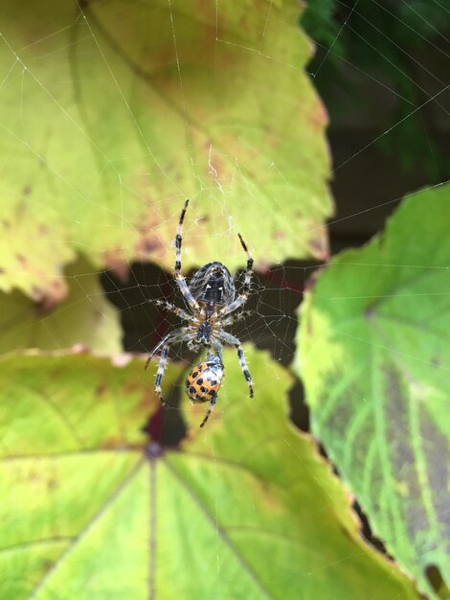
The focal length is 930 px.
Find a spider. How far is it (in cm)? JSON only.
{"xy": [206, 313], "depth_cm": 14.0}
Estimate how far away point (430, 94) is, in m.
0.139
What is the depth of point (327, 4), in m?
0.112
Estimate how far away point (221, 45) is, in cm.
10.8
